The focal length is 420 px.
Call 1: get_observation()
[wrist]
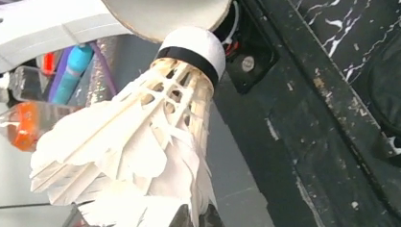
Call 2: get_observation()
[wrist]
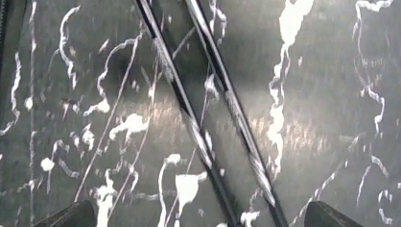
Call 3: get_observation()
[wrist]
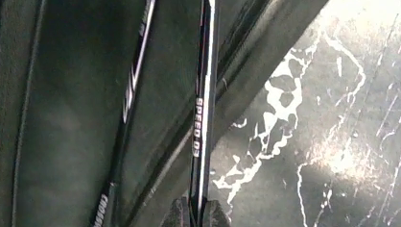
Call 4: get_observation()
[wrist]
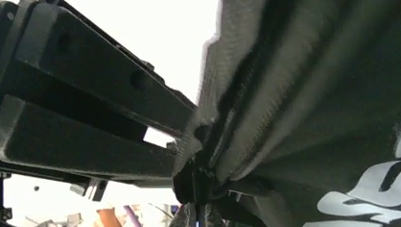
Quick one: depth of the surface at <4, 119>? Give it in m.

0.141 m

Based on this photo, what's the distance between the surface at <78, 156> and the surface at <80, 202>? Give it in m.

0.316 m

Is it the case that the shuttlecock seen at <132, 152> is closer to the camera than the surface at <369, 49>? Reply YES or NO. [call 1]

YES

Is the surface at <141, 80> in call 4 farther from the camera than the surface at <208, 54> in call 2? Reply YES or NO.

NO

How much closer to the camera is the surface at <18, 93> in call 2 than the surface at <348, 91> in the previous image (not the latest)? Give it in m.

0.043 m

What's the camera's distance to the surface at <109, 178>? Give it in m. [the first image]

0.147 m

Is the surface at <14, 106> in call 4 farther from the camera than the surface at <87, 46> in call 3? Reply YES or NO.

NO

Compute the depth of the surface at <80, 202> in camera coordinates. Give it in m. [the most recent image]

0.451 m

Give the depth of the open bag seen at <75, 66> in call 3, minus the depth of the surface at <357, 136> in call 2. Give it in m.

0.038 m

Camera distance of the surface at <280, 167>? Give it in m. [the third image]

0.275 m

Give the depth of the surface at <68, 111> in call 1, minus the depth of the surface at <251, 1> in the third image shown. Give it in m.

0.589 m

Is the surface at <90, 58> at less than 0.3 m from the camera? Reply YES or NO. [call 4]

YES

